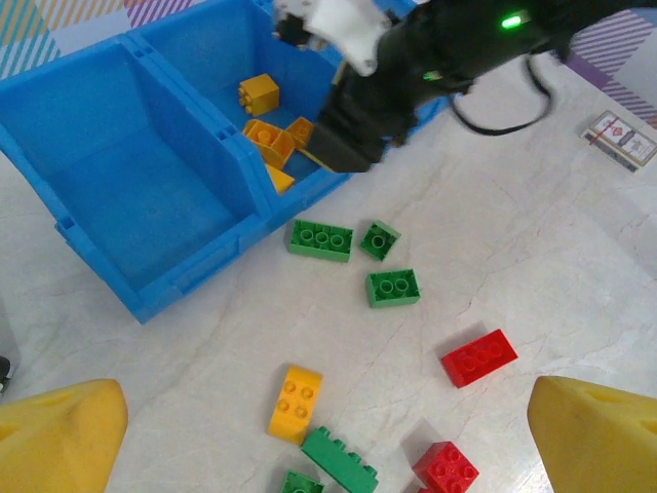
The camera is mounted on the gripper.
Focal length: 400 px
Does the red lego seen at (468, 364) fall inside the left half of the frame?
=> no
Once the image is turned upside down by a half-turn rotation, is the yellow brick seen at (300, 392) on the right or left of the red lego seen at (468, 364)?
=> right
